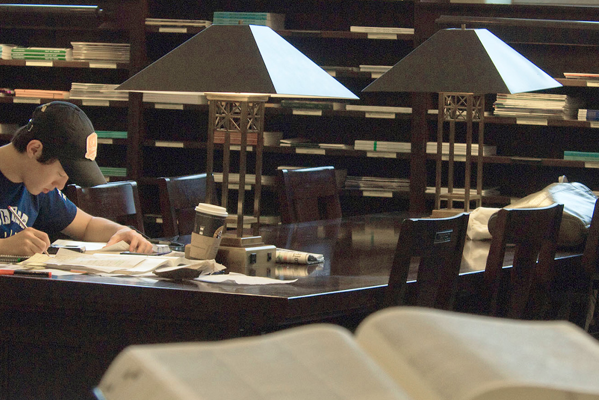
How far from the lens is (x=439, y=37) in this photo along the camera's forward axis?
22.0 ft

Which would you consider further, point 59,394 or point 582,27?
point 582,27

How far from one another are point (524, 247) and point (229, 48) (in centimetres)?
92

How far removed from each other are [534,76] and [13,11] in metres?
5.58

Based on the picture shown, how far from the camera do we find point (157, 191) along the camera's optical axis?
11.7m

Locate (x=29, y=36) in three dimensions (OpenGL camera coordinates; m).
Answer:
(-1.82, 1.10, -12.69)

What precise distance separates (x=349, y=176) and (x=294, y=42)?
89 centimetres

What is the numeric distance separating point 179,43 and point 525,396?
10.6 m

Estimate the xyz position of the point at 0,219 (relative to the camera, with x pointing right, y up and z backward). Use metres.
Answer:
(-0.84, -0.05, -5.29)

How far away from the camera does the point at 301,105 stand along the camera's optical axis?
35.8ft

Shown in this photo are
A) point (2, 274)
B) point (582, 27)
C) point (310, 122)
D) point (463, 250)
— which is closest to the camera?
point (2, 274)

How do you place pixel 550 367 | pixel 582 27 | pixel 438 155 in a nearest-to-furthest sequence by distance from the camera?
pixel 550 367, pixel 438 155, pixel 582 27

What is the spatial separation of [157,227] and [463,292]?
21.6 feet

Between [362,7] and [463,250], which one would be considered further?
[362,7]

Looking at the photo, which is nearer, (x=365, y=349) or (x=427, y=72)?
(x=365, y=349)

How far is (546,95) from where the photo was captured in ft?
33.6

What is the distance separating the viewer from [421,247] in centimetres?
413

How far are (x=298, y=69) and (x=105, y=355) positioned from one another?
45.2 inches

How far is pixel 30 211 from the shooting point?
5.54 m

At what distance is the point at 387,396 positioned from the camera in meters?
1.15

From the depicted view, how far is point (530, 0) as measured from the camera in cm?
1158

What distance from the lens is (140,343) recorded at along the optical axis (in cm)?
412

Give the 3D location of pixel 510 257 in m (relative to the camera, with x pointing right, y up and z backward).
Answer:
(0.61, -0.17, -5.44)
